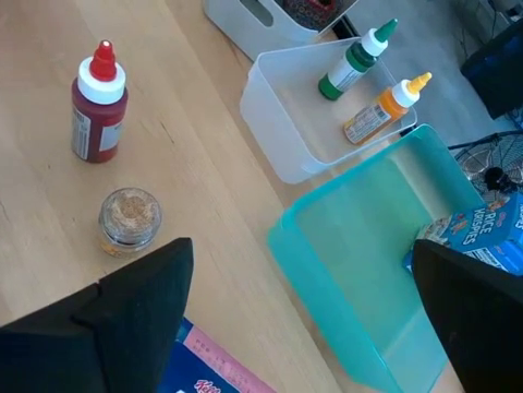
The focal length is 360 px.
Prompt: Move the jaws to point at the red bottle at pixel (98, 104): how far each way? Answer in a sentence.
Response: 12.3 centimetres to the left and 3.0 centimetres up should do it.

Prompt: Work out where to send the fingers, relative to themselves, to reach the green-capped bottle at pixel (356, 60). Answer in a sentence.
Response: That's 8.4 centimetres to the right, 5.6 centimetres up and 33.7 centimetres forward.

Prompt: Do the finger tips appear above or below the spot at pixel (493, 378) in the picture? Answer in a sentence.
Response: In the picture, the finger tips are above the spot at pixel (493, 378).

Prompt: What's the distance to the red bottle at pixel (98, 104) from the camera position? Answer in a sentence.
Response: The red bottle at pixel (98, 104) sits about 22.7 centimetres away.

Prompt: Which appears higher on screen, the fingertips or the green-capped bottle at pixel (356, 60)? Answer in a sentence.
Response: The green-capped bottle at pixel (356, 60) is higher in the image.

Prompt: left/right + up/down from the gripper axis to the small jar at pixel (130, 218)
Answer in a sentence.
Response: Aligning the claw with the small jar at pixel (130, 218) in the gripper's own frame takes 10.5 centimetres to the left and 4.1 centimetres down.

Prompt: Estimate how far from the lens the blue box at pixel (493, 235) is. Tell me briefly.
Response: Somewhere near 33.3 centimetres.

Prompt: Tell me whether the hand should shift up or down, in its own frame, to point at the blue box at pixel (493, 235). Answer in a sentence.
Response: In gripper coordinates, the vertical direction toward the blue box at pixel (493, 235) is down.

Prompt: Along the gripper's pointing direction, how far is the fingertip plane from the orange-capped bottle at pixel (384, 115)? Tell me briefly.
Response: 30.8 centimetres along the approach axis.

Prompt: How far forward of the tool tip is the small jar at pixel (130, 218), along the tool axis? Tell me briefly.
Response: Looks like 11.6 centimetres.

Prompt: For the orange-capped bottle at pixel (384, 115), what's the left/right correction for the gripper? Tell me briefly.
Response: Something like 11.3 centimetres to the right.

